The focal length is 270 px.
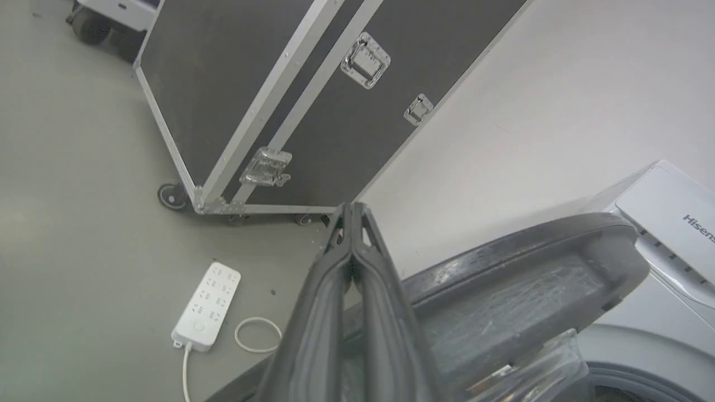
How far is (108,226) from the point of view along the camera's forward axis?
744 mm

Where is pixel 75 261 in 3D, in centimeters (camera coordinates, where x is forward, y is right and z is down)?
(62.5, -67.5, 15.9)

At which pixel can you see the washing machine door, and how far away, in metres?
[642, 383], 0.360 metres

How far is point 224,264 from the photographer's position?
885 mm

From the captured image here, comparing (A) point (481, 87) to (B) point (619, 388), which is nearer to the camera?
(B) point (619, 388)

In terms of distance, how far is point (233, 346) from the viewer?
27.46 inches

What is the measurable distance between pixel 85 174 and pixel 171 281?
44.3cm

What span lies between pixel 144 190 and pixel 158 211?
9.0cm

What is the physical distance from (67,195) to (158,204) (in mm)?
234

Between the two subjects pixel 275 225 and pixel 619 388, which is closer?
pixel 619 388

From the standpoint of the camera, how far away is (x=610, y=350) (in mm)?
385

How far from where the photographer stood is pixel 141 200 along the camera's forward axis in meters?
0.88

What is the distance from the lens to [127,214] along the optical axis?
32.03 inches

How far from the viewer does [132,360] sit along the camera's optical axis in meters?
0.55

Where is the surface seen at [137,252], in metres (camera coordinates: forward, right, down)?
(0.742, -0.607, 0.161)

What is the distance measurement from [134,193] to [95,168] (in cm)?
13.8

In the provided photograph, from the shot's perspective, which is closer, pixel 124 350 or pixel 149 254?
pixel 124 350

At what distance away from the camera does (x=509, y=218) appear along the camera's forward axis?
97.7cm
